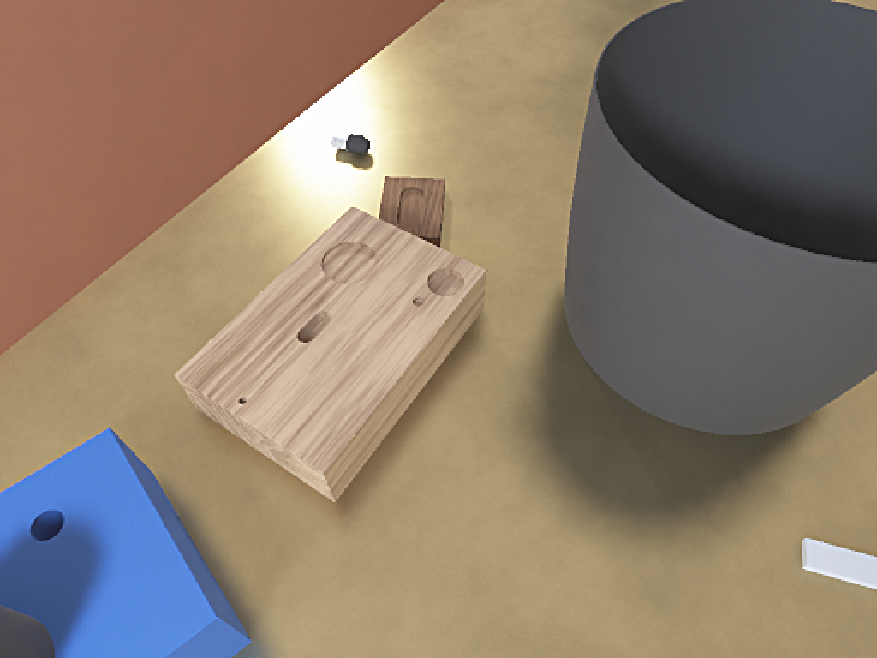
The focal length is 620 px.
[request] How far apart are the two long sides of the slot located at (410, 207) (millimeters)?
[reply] 19 mm
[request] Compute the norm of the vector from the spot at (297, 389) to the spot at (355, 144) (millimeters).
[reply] 267 mm
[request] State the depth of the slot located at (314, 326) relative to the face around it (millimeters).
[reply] 11 mm
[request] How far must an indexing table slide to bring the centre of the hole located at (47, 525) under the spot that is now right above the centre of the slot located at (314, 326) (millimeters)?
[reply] 170 mm
